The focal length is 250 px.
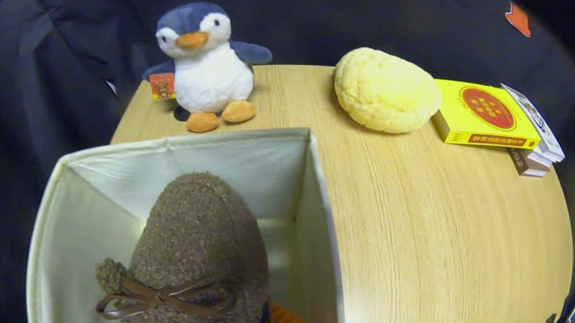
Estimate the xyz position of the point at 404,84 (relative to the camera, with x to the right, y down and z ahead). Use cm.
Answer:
(16.2, -12.7, 30.2)

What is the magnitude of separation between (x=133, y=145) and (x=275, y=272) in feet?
0.64

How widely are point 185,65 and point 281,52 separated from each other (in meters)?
0.31

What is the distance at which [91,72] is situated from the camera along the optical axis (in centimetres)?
49.3

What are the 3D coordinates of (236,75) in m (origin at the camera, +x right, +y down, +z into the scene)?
(-0.067, -0.145, 0.332)

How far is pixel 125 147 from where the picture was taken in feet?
0.46

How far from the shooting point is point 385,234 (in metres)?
0.28

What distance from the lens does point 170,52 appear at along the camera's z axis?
0.904 ft

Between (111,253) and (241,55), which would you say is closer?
(111,253)

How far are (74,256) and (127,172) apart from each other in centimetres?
9.1

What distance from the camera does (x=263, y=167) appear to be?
0.577ft

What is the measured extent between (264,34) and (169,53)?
0.30 m

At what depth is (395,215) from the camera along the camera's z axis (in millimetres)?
301

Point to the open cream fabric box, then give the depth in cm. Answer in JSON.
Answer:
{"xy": [66, 226], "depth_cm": 12.5}

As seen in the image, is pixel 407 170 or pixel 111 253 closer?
pixel 111 253

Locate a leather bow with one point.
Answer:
[168,297]

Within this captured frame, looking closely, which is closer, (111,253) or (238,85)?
(111,253)

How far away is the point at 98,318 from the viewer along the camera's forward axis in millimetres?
121

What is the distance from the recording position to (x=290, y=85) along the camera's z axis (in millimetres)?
451
